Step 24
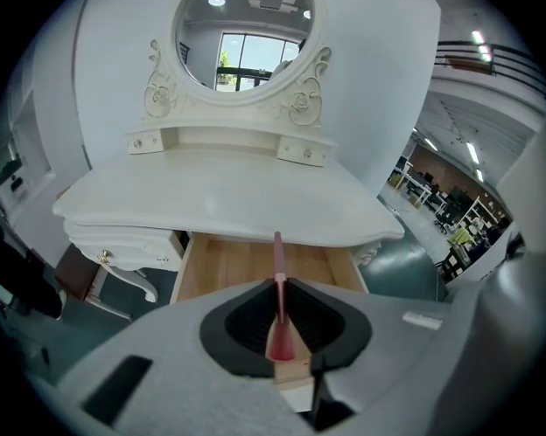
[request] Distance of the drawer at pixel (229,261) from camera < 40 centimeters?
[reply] Yes
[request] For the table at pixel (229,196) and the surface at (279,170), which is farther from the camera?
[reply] surface at (279,170)
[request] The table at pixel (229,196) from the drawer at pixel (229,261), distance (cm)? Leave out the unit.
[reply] 14.3
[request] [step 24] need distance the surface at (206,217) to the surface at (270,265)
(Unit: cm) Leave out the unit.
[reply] 17.6
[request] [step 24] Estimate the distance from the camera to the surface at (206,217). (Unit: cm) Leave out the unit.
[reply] 18.8
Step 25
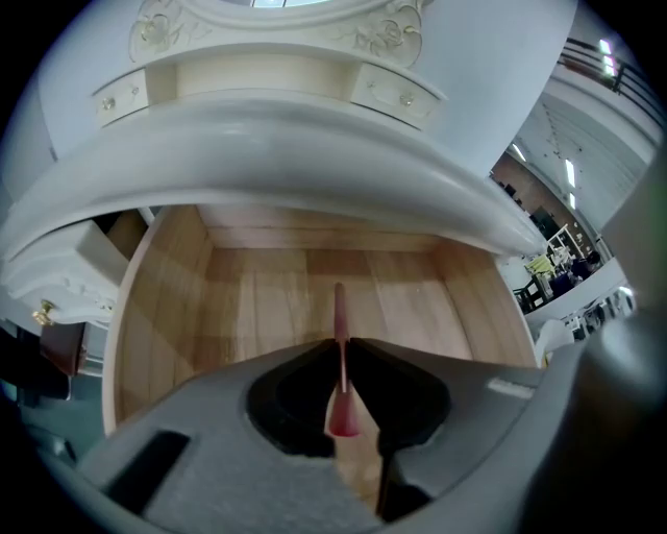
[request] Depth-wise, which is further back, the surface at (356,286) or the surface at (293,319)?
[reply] surface at (356,286)
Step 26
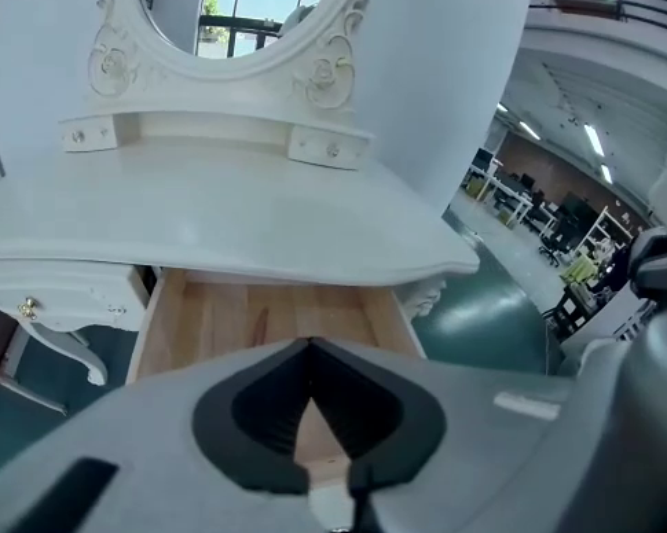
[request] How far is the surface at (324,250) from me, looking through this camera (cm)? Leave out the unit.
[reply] 23.8
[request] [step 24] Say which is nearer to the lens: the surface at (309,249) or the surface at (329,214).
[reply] surface at (329,214)
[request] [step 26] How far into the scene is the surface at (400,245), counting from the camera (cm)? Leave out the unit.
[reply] 29.2
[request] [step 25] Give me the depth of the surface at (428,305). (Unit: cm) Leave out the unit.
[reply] 18.3
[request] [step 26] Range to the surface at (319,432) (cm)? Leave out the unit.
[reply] 22.1
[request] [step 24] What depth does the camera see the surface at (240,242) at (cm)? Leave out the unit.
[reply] 31.5
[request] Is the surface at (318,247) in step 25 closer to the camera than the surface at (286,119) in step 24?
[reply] Yes
